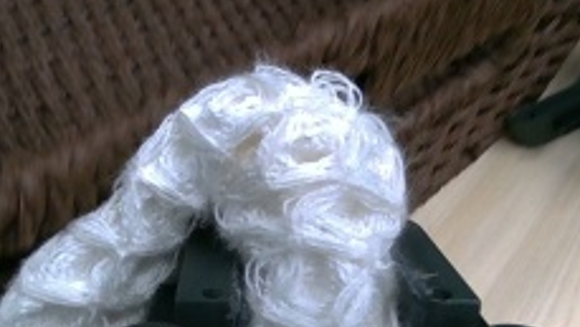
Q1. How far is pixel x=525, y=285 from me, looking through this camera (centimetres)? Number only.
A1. 22.6

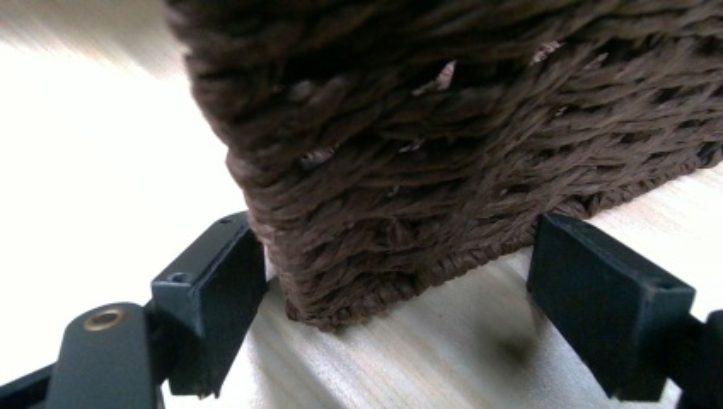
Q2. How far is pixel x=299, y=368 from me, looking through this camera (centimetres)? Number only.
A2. 9.2

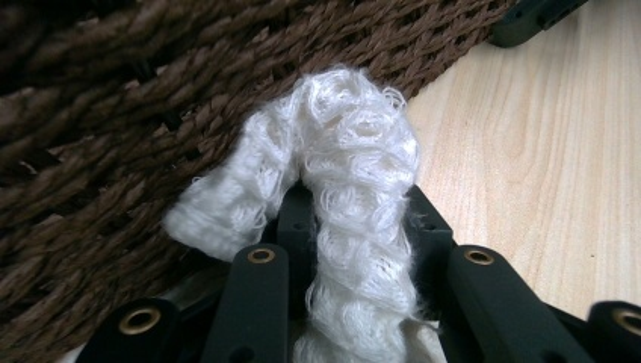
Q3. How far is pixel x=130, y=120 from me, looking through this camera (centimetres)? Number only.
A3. 5.7

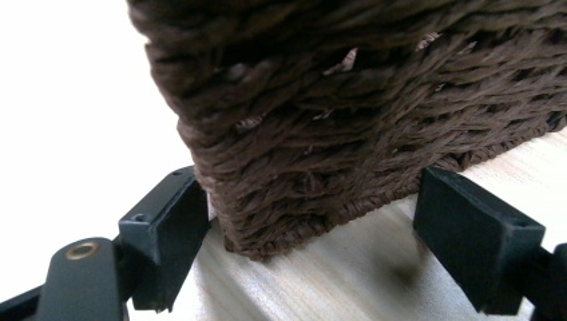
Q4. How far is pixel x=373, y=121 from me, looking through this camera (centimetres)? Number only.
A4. 4.4

